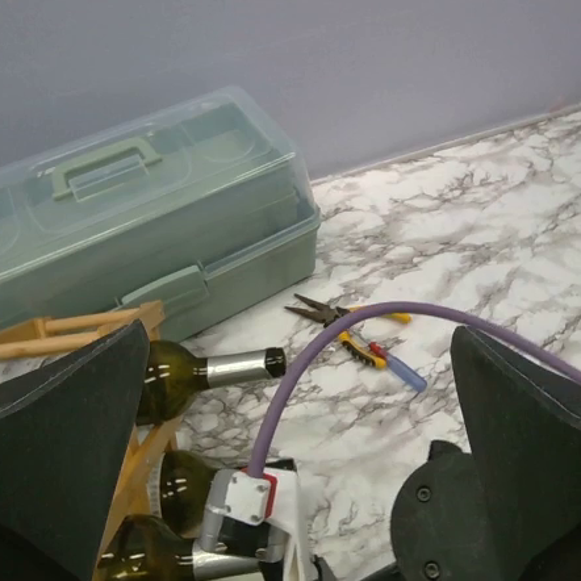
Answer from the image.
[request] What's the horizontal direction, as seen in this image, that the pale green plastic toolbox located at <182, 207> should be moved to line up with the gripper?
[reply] right
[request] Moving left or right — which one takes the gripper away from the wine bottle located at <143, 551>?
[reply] right
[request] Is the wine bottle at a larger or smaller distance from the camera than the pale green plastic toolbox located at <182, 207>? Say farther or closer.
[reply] closer
